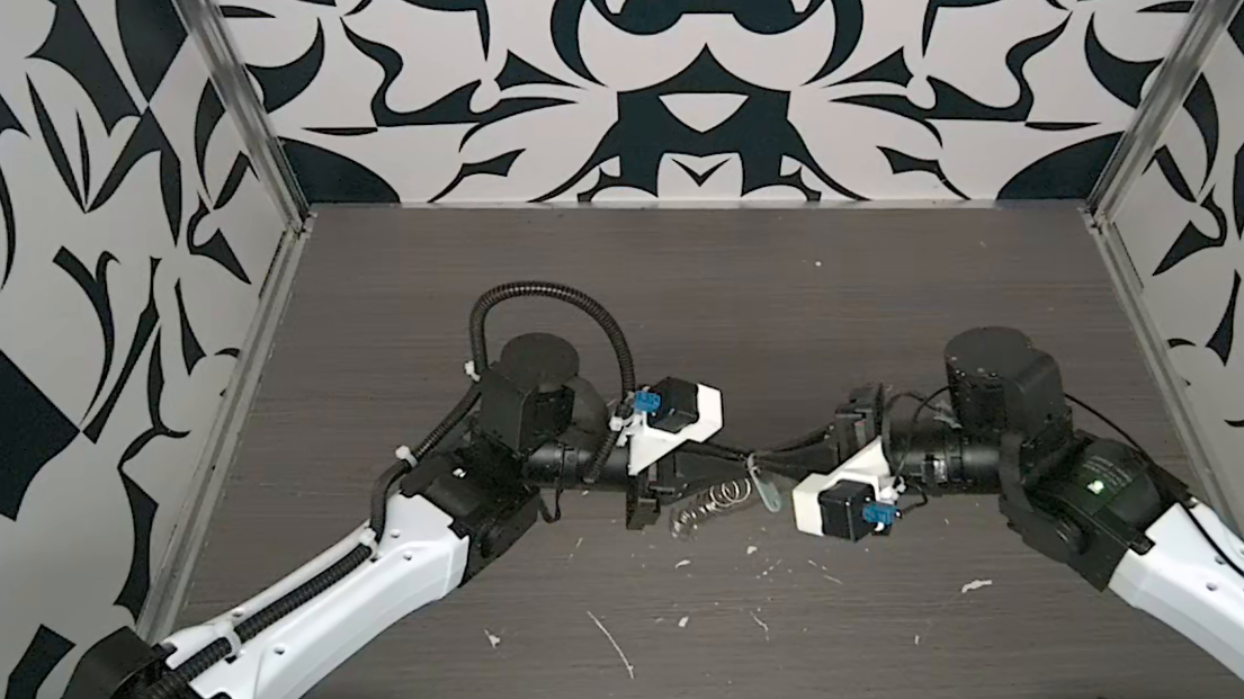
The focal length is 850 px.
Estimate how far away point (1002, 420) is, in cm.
56.2
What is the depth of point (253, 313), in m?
1.18
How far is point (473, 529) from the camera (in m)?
0.57
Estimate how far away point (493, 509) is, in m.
0.58
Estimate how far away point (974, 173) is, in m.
1.24
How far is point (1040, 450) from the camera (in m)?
0.56
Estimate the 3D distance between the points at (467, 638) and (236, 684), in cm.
44.7
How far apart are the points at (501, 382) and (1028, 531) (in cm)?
36.0
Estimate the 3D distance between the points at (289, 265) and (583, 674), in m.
0.73
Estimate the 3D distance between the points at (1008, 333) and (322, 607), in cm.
45.7
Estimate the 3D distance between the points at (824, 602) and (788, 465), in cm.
30.5
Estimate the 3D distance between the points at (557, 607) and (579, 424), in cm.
31.3
